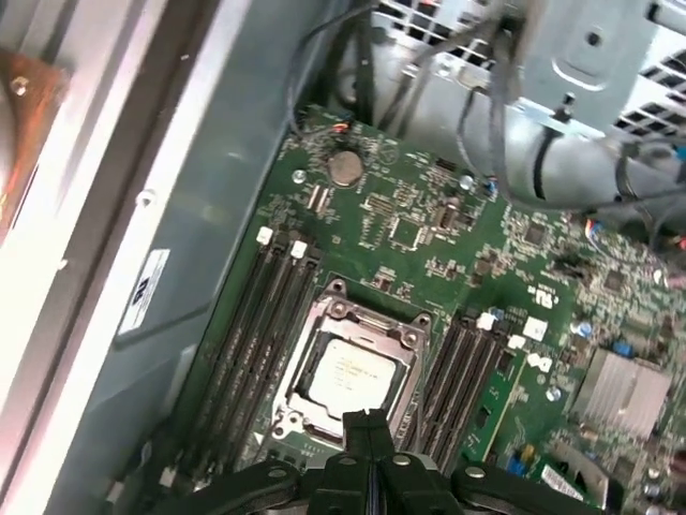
Input: Tell me the distance from the viewpoint to the spot at pixel (366, 285).
Output: around 25.6 cm
Input: Any idea how far the spot at pixel (282, 181) is from the spot at pixel (91, 46)?
Output: around 15.6 cm
Input: Kindly provide the distance between the spot at pixel (121, 499) and the spot at pixel (366, 285).
Output: around 17.3 cm
Input: Which lies at the greater depth: the spot at pixel (282, 181) or the spot at pixel (577, 102)?
Output: the spot at pixel (282, 181)
Input: Let me check the distance from the spot at pixel (236, 30) to the spot at pixel (57, 289).
Output: around 7.7 cm
